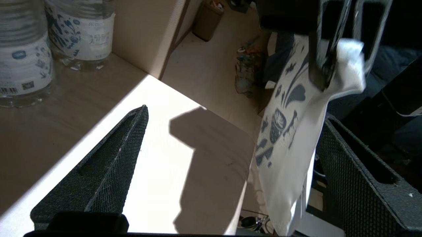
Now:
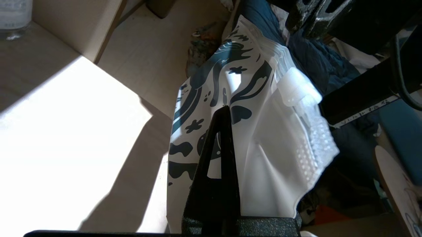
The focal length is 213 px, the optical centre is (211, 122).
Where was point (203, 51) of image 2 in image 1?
[250, 65]
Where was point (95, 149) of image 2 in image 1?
[166, 151]
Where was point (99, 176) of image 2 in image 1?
[171, 175]
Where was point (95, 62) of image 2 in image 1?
[159, 78]
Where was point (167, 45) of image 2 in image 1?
[214, 65]
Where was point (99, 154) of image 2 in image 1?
[170, 155]
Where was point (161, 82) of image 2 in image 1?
[212, 99]
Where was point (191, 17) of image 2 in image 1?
[234, 35]
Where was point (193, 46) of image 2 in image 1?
[239, 62]
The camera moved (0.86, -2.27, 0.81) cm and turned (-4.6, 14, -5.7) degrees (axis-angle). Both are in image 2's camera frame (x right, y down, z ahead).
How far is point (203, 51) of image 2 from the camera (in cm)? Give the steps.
Same point in image 1: (250, 65)
Lens distortion: small
Corrected for the turn = (250, 65) rotated by (4.6, -14, 5.7) degrees = (204, 49)
Parallax in y = 49 - 51 = -2 px, too small to triangulate
Estimated depth: about 170.3 cm
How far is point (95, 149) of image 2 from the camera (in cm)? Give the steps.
Same point in image 1: (166, 151)
Lens distortion: small
Corrected for the turn = (166, 151) rotated by (4.6, -14, 5.7) degrees = (106, 128)
Parallax in y = 128 - 149 = -21 px
Pixels from centre = 128 - 122 = 6 px
Depth = (focal length * move down - pixels from centre * move ahead) / parallax = (213 * (-2.27) - 6 * 0.81) / (-21) = (-483.51 - 4.86) / (-21) = -488.37 / (-21) = 23.3 cm
